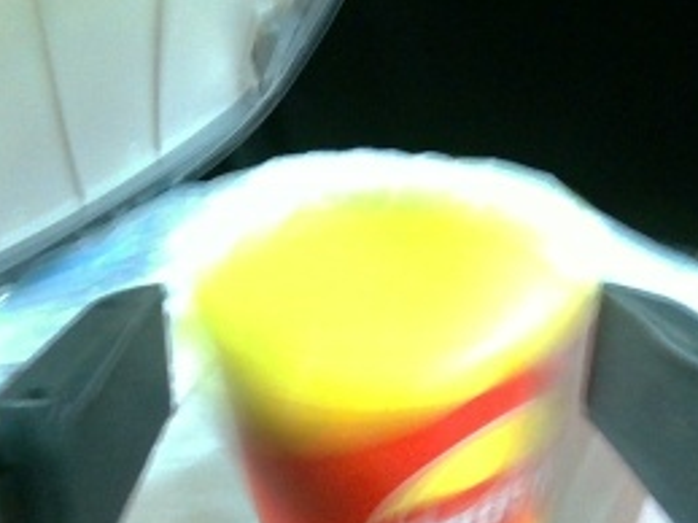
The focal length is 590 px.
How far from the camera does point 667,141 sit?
1.486ft

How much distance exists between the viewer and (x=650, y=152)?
462 millimetres

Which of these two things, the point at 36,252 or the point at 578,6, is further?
the point at 578,6

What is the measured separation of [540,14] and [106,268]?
36.0cm

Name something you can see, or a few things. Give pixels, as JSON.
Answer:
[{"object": "can", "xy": [394, 397]}]

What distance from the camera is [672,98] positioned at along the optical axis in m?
0.43

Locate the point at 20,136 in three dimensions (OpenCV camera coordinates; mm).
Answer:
(-90, -34, 158)

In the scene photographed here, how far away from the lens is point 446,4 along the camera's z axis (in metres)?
0.44

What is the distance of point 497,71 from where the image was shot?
1.521ft

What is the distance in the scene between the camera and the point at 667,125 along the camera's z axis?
44.5 cm

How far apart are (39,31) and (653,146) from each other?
447 millimetres

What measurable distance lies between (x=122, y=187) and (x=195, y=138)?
0.111ft

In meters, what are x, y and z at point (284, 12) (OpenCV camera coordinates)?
(-0.022, -0.084, 0.199)

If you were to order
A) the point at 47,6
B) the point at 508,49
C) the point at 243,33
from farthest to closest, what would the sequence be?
the point at 508,49
the point at 243,33
the point at 47,6

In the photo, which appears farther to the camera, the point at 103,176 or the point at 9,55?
the point at 103,176

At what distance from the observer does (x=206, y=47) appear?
188mm

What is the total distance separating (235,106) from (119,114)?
0.06m

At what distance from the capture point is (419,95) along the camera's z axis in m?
0.50
